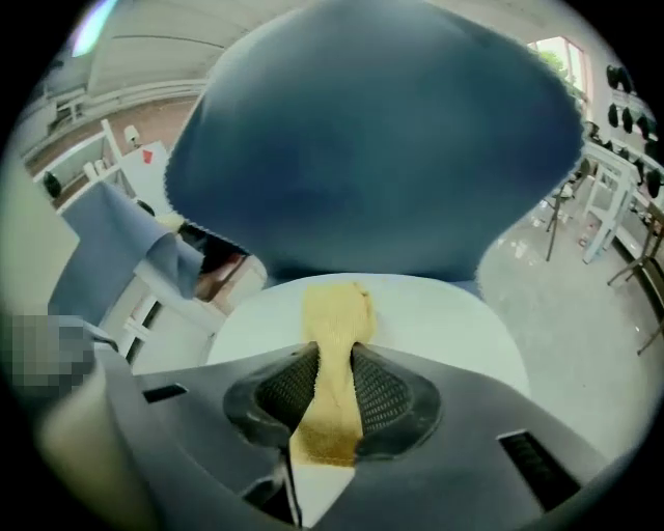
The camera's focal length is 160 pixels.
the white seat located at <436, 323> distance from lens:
15 centimetres
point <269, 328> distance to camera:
20 centimetres
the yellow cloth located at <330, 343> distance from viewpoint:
10 centimetres
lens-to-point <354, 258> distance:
20 centimetres
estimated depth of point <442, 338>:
14 centimetres
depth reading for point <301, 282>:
24 centimetres
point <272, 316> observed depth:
21 centimetres
